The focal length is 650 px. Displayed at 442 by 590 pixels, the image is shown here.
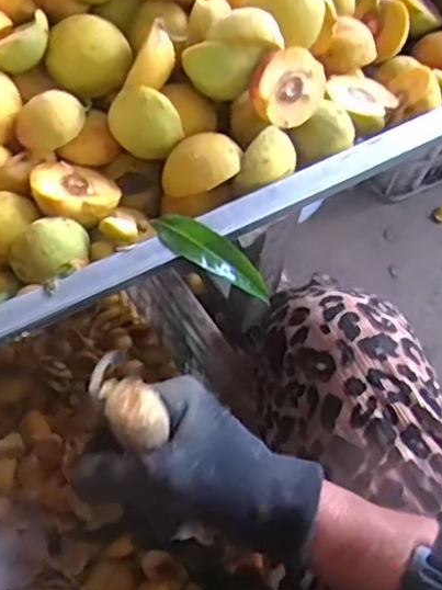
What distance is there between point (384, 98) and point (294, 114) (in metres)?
0.098

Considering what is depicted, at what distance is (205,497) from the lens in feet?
1.094

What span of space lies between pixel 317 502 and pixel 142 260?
0.191 meters

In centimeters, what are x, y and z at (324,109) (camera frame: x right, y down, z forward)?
(7.6, -13.7, 48.5)

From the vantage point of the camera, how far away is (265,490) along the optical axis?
337mm

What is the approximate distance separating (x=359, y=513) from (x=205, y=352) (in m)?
0.290

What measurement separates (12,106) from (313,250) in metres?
0.595

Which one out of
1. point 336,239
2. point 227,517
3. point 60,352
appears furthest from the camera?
point 336,239

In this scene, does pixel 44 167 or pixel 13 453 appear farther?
pixel 13 453

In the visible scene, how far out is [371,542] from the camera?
335 millimetres

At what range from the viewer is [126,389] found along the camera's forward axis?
13.34 inches

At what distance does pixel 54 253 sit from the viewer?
1.401ft

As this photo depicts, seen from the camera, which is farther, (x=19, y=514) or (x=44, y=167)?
(x=19, y=514)

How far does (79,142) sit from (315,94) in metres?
0.176

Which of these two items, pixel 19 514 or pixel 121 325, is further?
pixel 121 325

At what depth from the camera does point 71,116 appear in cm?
45.8

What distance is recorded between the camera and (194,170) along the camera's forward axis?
0.456m

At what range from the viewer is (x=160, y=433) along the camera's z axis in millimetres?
345

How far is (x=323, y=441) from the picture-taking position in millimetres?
426

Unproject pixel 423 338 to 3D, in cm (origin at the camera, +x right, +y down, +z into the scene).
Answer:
(28.1, 6.0, 91.6)

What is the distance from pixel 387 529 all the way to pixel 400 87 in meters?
0.361

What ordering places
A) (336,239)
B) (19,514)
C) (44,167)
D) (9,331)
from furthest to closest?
(336,239)
(19,514)
(44,167)
(9,331)

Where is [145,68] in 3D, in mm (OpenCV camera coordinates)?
(-54, -160, 460)
